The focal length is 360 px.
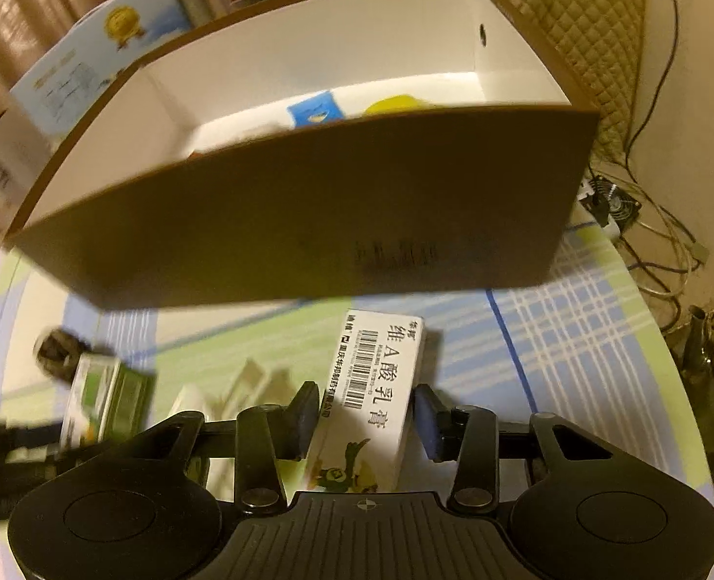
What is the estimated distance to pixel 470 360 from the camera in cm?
17.2

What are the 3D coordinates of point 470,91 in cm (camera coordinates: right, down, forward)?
(9.9, -17.8, 27.9)

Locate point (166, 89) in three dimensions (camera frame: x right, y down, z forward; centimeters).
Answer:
(-20.7, -21.9, 31.1)

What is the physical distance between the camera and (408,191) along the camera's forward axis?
126 mm

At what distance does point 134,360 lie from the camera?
22.4cm

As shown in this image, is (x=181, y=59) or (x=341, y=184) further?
(x=181, y=59)

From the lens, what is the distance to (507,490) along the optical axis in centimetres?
12.3

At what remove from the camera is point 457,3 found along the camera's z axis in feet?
0.75

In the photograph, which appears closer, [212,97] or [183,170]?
[183,170]

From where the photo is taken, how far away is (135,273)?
0.19 metres

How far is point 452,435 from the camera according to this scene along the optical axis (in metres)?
0.09

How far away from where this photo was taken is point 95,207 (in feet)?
0.43

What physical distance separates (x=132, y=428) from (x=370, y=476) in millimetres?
161

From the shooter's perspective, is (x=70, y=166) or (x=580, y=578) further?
(x=70, y=166)

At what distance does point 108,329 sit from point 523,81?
336 mm

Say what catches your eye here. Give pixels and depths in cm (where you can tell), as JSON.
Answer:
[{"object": "big brown cardboard box", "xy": [293, 222], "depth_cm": 14.5}, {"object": "cooling fan", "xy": [610, 206]}, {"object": "white ointment carton", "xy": [377, 386], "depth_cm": 12.5}, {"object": "blue packet", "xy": [314, 110], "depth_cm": 30.1}]

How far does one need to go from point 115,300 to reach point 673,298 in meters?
0.71

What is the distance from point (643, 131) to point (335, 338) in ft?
2.45
